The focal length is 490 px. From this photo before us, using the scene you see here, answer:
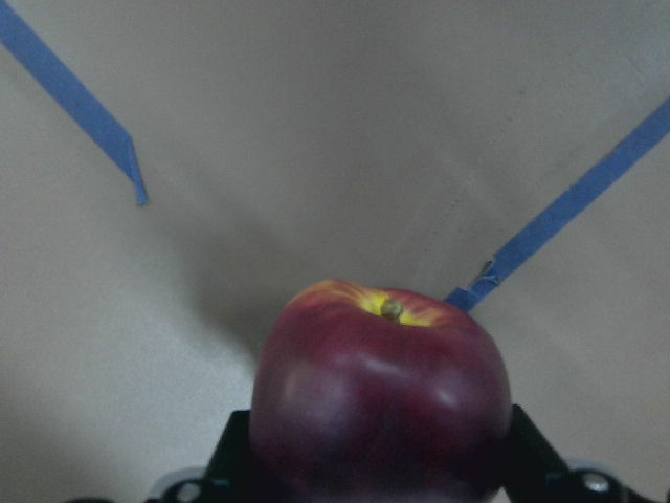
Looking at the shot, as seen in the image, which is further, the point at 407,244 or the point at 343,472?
the point at 407,244

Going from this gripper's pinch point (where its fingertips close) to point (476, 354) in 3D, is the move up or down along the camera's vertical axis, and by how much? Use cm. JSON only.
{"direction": "up", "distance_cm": 3.1}

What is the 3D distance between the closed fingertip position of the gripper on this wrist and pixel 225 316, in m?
0.062

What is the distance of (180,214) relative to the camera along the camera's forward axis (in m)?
0.162

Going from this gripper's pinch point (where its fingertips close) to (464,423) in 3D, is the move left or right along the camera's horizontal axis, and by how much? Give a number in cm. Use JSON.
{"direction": "right", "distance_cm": 2.0}

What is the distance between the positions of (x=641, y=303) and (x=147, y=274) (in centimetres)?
18.0

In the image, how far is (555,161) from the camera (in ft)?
0.561

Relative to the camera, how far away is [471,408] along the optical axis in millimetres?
122

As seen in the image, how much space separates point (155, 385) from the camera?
0.170 m

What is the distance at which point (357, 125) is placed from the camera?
0.533 feet

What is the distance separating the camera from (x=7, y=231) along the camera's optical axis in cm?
15.8

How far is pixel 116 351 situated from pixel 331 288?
0.256 feet

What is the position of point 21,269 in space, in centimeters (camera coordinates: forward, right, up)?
(16.0, -10.4, -0.5)

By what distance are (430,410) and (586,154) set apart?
11.2cm

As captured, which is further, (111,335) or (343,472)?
(111,335)

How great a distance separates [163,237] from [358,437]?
0.092m

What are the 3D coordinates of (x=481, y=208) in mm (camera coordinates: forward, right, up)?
(171, 51, 16)

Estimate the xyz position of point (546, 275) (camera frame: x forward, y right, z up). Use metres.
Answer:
(0.177, 0.077, -0.008)

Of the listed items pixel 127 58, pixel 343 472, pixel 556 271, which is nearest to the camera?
pixel 343 472

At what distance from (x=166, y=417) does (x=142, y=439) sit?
0.012 meters

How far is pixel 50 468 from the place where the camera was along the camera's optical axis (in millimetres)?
171

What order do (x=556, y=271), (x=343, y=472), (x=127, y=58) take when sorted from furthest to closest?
(x=556, y=271) > (x=127, y=58) > (x=343, y=472)

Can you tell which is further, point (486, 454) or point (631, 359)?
point (631, 359)

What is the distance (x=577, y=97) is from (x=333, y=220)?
0.311ft

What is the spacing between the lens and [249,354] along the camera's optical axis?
171 mm

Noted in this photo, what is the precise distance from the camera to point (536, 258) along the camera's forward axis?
6.91 inches

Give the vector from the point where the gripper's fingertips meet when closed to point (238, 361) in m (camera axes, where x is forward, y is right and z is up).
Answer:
(0.011, -0.047, 0.020)
